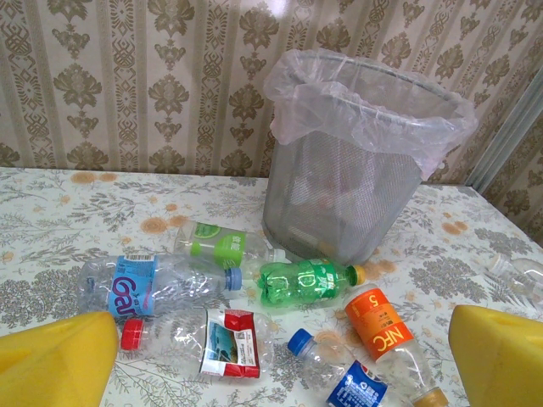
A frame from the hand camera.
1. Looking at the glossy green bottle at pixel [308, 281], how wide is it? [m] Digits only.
0.057
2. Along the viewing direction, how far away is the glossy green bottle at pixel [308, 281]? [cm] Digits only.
45.0
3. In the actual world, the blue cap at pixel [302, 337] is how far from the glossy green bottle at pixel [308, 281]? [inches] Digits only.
3.2
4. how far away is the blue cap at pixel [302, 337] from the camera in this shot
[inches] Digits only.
15.3
